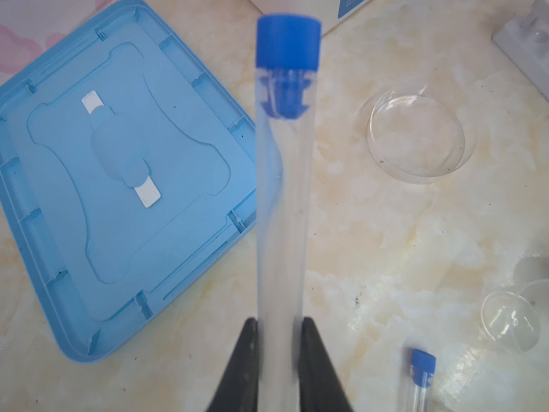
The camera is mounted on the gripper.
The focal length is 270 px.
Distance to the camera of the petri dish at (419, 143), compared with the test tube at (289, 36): farther.
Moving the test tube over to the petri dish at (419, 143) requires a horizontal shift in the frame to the right.
